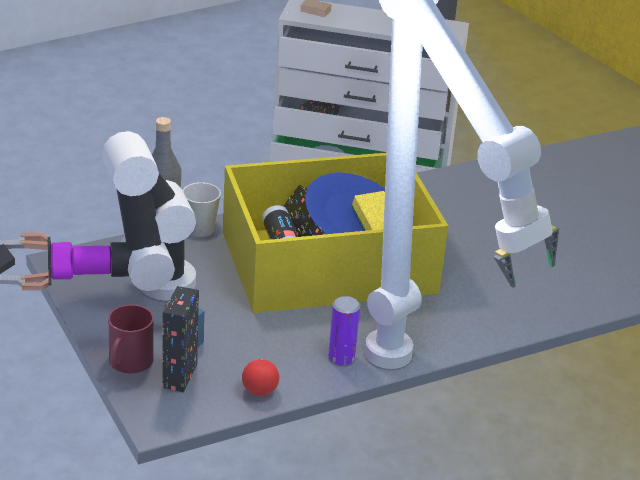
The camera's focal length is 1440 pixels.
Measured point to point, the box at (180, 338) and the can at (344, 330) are 0.32 metres apart.
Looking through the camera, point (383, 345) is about 2.80 metres away.
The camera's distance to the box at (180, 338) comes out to 2.64 metres.
